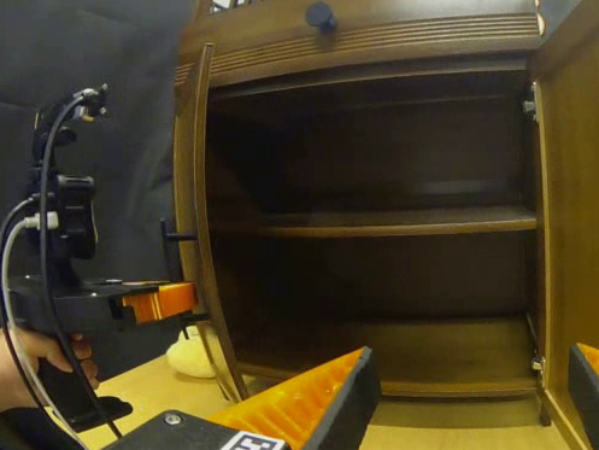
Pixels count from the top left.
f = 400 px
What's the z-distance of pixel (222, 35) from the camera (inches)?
22.8in
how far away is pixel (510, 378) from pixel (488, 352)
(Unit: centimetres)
11.8cm
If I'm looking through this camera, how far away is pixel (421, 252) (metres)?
0.869m
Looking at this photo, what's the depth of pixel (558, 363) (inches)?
15.0in
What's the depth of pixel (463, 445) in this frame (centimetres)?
49.2cm
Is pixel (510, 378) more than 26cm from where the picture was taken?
yep
